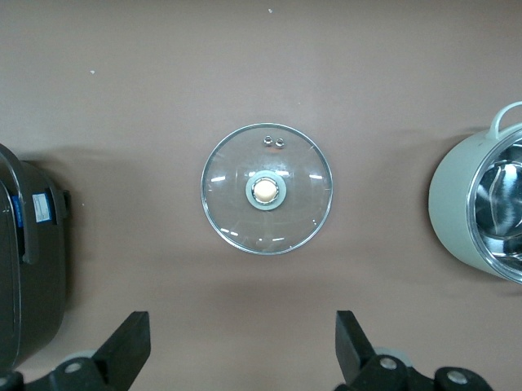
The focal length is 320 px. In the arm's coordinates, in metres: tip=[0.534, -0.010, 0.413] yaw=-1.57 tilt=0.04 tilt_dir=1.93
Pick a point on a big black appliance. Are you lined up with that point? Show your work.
Big black appliance: at (28, 261)
Going straight down, the gripper lands at: (266, 211)
Gap right in the picture ≈ -0.348 m
Gap up in the picture ≈ -0.053 m
Picture right, in the arm's axes = (cos(yaw), sin(yaw)) = (cos(-1.57), sin(-1.57)) = (0.001, -1.000)
Picture up, in the arm's axes = (-sin(yaw), cos(yaw)) = (1.000, 0.001)
Move = gap right × picture right + gap up × picture up = -0.348 × (0.001, -1.000) + (-0.053) × (1.000, 0.001) = (-0.053, 0.348) m
Goal = tip + move = (0.534, -0.010) + (-0.053, 0.348) = (0.481, 0.338) m
Distance to move = √((-0.053)² + 0.348²) = 0.352 m
Lined up (within 0.02 m)? 0.352 ≥ 0.02, so no
